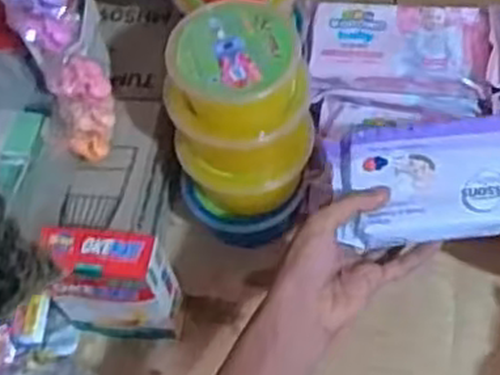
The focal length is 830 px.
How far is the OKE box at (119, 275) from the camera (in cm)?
68.6
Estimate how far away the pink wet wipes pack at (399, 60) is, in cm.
77.9
